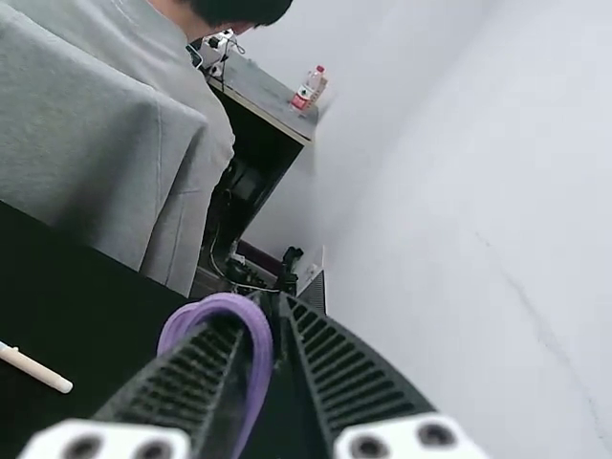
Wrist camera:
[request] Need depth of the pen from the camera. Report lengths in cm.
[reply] 41.8
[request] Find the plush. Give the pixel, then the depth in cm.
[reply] No plush in this image
